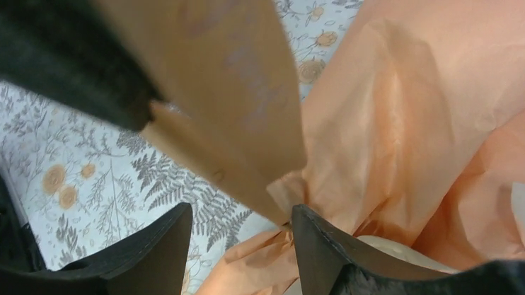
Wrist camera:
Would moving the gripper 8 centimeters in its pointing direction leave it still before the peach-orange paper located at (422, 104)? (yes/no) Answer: no
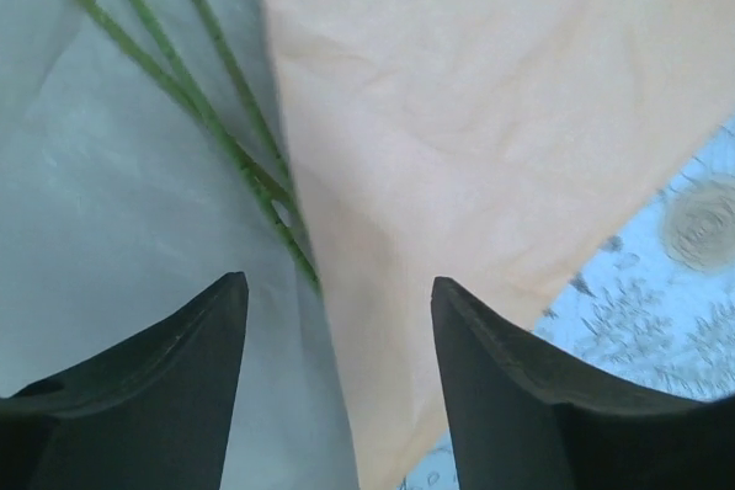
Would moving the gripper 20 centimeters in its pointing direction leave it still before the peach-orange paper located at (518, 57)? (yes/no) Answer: no
